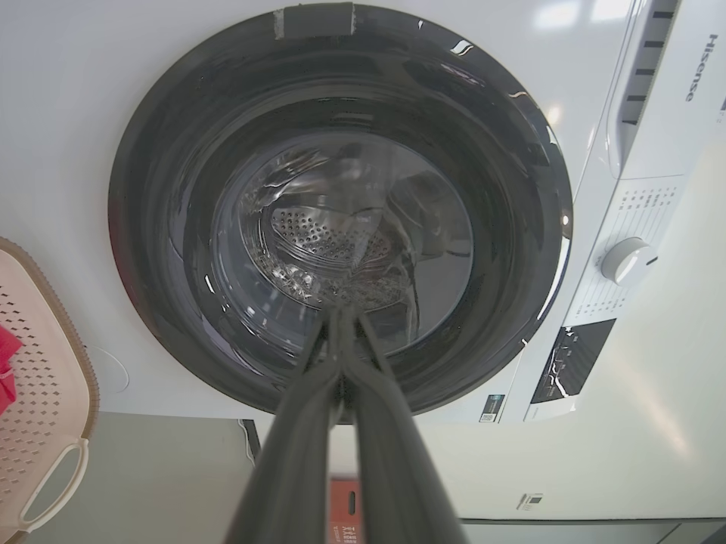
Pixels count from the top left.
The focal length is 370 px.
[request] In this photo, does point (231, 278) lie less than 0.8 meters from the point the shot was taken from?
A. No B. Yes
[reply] B
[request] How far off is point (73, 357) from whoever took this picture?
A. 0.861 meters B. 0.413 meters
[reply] B
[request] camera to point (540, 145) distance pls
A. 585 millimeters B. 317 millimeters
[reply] B
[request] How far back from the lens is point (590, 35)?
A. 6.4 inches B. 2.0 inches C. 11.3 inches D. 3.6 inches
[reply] C
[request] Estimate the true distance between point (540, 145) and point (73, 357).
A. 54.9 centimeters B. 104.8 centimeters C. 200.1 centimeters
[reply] A
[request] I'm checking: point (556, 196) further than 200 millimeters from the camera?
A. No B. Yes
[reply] B
